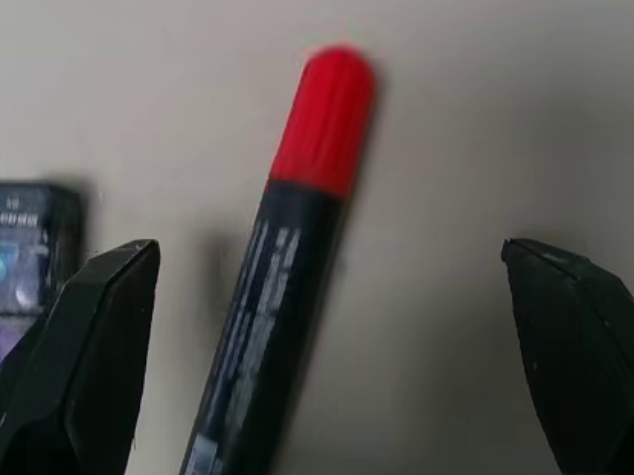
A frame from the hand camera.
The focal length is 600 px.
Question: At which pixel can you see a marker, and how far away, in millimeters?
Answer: [297, 244], 131mm

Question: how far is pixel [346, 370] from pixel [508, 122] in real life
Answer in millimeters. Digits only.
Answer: 66

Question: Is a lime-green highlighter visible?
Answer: Nope

